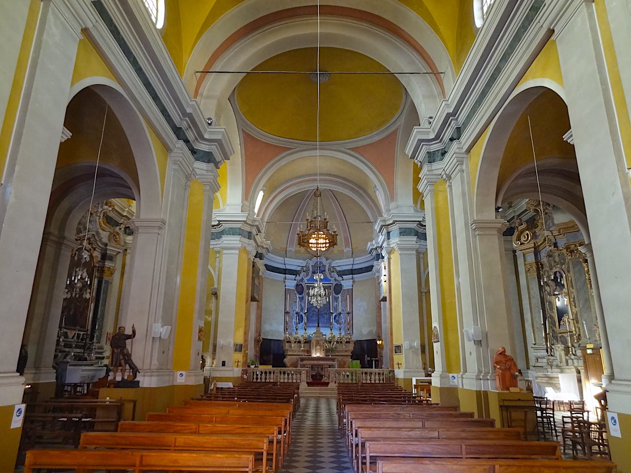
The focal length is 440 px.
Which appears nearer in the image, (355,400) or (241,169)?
(355,400)

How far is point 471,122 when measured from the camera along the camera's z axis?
7.76 meters

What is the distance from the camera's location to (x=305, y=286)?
23531 millimetres

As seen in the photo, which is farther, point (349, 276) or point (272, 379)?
point (349, 276)

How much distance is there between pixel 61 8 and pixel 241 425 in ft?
14.9

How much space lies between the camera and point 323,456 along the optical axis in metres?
5.98

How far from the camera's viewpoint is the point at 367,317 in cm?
2258

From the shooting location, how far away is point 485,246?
25.0ft

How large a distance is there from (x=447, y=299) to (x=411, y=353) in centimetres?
510

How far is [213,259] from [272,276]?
7.17 metres

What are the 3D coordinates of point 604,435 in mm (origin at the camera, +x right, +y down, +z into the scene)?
(4817, 3314, 7332)

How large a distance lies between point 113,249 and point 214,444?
11.4m

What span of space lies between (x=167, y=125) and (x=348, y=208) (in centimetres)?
1555

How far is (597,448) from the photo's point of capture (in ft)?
23.6

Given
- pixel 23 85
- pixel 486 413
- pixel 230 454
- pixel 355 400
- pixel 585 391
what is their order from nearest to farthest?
pixel 230 454
pixel 23 85
pixel 486 413
pixel 355 400
pixel 585 391

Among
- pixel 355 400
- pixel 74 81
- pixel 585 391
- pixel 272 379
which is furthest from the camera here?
pixel 272 379

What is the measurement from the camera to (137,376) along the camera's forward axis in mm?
7145

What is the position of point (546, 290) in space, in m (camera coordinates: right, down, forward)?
(6.49, 1.52, 12.38)

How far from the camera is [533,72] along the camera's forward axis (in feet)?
18.6

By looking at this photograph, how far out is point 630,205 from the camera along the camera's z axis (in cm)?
368

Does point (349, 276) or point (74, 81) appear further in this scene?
point (349, 276)

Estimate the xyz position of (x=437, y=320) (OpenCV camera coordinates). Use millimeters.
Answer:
(2484, 1721, 8961)

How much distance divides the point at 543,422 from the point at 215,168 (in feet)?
27.0
